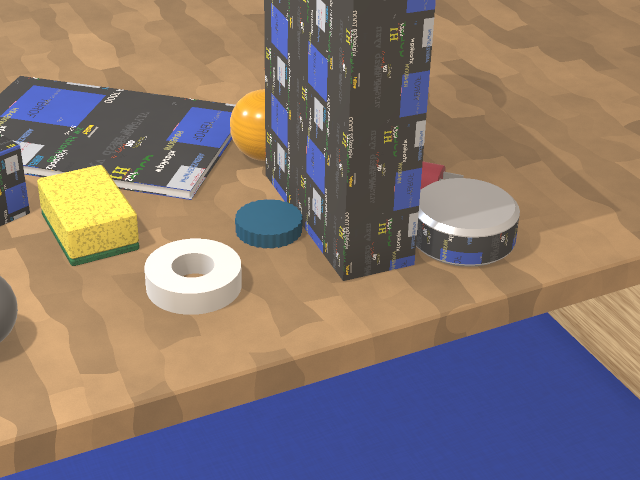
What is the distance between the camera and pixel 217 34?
124.1 centimetres

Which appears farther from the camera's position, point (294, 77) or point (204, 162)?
point (204, 162)

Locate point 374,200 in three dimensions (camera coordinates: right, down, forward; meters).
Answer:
(0.040, -0.029, 0.824)

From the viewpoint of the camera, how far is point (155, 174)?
3.164ft

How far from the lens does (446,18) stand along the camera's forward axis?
4.239ft

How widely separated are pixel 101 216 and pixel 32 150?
0.17m

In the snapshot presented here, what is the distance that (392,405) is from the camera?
5.945ft

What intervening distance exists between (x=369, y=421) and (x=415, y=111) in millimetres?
1054

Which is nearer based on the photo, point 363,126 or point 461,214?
point 363,126

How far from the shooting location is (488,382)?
186.4cm

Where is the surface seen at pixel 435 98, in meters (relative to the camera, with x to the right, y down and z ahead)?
(0.115, -0.141, 1.119)

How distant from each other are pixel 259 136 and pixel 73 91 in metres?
0.23

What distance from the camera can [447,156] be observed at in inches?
40.19

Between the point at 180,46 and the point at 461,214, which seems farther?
the point at 180,46

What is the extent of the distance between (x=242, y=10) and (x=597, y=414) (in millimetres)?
917

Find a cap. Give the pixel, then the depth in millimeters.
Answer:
(268, 223), 897 millimeters

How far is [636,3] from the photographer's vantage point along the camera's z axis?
1.34 metres

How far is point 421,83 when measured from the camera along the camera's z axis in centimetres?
78.5
